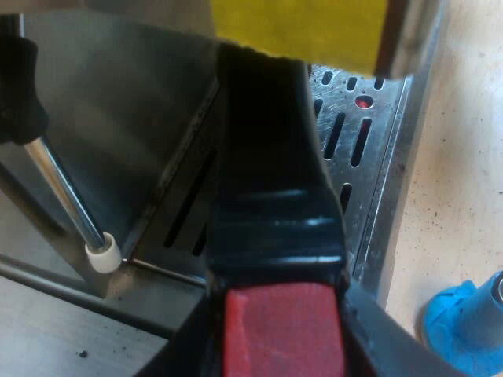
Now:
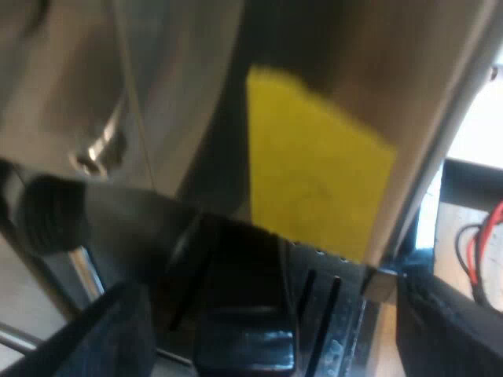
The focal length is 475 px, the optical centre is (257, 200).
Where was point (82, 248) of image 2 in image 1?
[40, 142]
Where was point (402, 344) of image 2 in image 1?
on the gripper
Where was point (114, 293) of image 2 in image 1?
on the gripper
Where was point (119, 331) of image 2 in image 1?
on the gripper
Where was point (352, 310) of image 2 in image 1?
[365, 218]
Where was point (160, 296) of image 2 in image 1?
[155, 215]
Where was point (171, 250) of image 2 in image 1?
[164, 167]
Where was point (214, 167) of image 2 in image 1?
out of view
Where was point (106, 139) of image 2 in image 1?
out of view
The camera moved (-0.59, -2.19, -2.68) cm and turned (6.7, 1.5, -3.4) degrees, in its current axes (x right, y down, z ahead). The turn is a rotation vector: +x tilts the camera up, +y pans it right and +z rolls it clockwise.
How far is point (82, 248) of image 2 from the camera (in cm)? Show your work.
Same point in image 1: (40, 142)
Lens distortion: small
Corrected for the turn = (40, 142) rotated by (-6.7, -1.5, 3.4) degrees = (29, 184)
Parallax in y = 184 - 248 = -64 px
Pixels from centre = 184 - 200 = -16 px
Depth = (focal length · move down - pixels from centre · move ahead) / parallax = (475 · (-2.19) - (-16) · (-2.68)) / (-64) = (-1040.25 - 42.88) / (-64) = -1083.13 / (-64) = 16.9 cm
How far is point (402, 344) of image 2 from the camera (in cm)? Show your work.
Same point in image 1: it moves with the camera, so can't triangulate
Estimated depth ≈ 11.6 cm
